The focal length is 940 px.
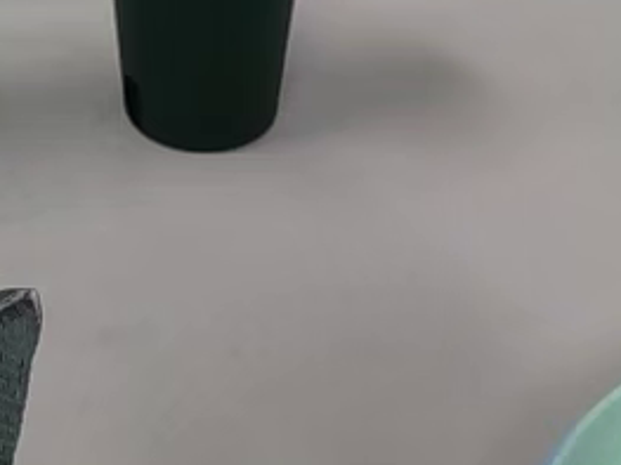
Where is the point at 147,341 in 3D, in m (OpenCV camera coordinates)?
(-0.046, 0.031, 0.257)

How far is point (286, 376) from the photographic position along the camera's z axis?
0.252 metres

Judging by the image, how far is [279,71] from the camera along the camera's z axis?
0.325 meters

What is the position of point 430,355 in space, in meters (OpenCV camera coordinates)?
(0.034, 0.035, 0.263)

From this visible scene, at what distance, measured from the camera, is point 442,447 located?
0.783ft

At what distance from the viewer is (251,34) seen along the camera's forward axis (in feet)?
0.987

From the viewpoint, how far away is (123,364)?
0.250m

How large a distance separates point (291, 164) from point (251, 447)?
0.396ft

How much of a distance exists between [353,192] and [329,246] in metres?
0.030

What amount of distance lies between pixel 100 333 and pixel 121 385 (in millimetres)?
20

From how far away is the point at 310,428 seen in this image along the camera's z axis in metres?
0.239

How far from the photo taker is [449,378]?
10.08 inches

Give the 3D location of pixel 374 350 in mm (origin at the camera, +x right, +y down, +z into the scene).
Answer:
(18, 34, 262)

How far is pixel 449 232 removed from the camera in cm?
30.5

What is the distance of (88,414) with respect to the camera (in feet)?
0.775
